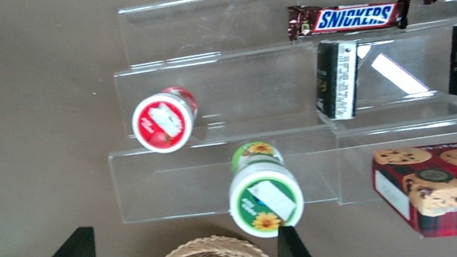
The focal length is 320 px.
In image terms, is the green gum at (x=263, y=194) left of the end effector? no
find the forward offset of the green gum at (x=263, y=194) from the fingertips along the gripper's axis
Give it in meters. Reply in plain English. The approach depth from the fingertips to the green gum at (x=263, y=194) is about 0.077 m.
